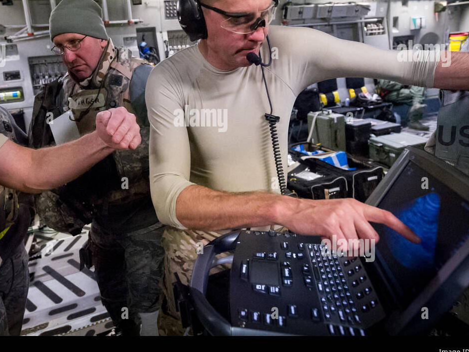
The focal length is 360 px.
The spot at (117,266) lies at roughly 140.1cm from the camera.
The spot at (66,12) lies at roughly 124.1cm from the camera.
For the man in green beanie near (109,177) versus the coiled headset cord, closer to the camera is the coiled headset cord.
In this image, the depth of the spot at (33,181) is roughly 82.6cm.
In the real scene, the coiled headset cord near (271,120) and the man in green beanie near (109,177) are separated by 66.4cm, point to point.
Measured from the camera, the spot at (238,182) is 86.7cm away.
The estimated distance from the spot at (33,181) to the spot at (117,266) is 69.9cm.
